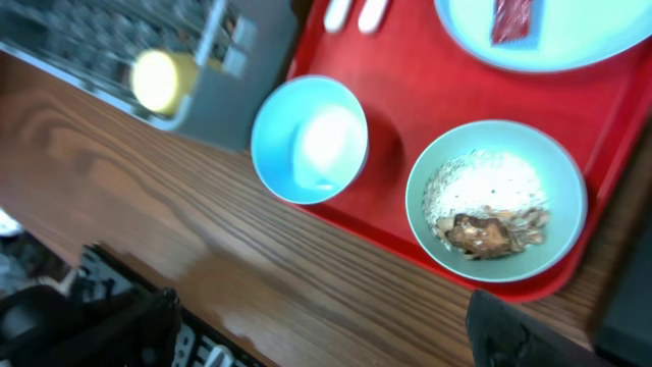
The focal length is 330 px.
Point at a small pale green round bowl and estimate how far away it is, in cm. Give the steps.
Position in the image: (494, 136)
Endpoints: (496, 120), (496, 281)
Apparent size = 281 − 120 = 161 px
True size ≈ 12.0 cm
Distance from the camera = focal length × true size ÷ apparent size = 330 × 12.0 ÷ 161 = 24.6 cm
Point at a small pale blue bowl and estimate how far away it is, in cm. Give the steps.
Position in the image: (304, 179)
Endpoints: (268, 98), (351, 181)
Apparent size = √((351 − 268)² + (181 − 98)²) = 117 px
True size ≈ 11.5 cm
Distance from the camera = focal length × true size ÷ apparent size = 330 × 11.5 ÷ 117 = 32.4 cm
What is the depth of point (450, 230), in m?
0.273
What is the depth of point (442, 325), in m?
0.297
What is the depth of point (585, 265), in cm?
25.8
